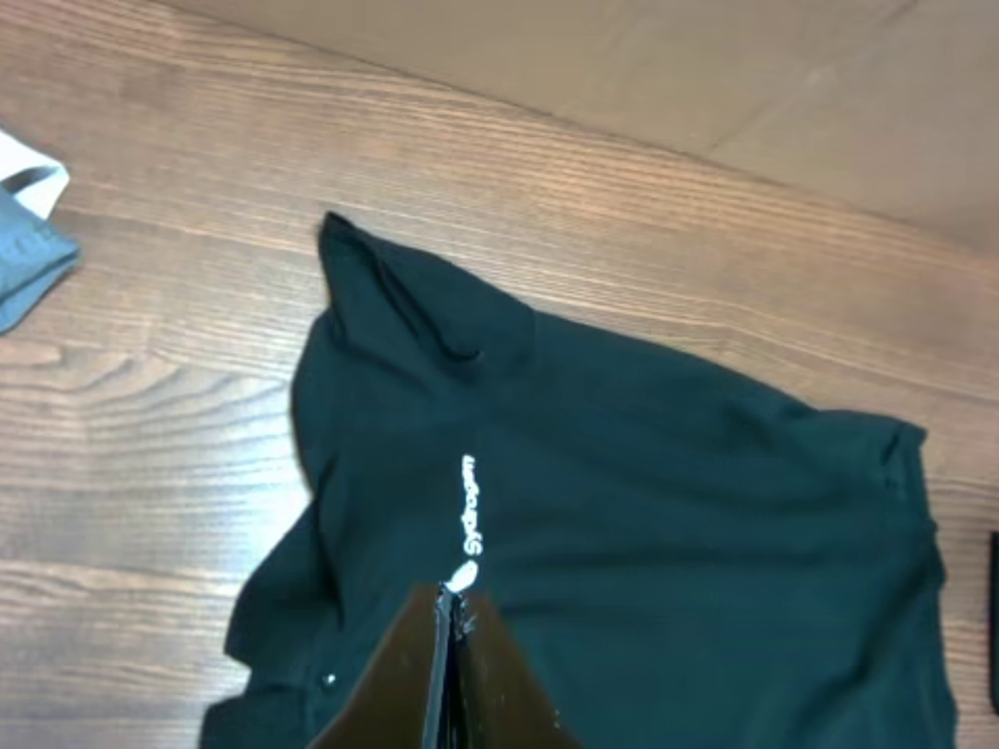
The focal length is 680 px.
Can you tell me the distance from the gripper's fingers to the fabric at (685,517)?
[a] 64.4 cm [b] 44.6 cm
[b]
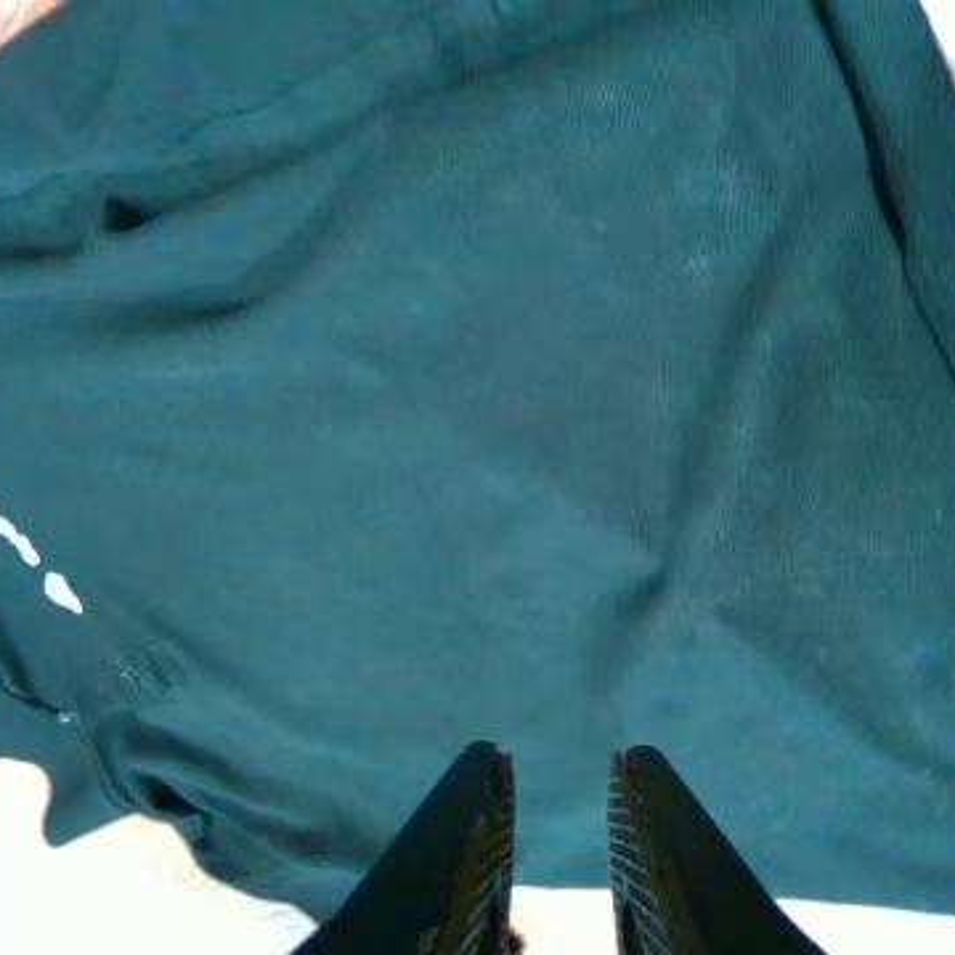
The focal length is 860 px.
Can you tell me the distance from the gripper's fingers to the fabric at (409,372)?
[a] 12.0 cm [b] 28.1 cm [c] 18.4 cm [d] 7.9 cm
[c]
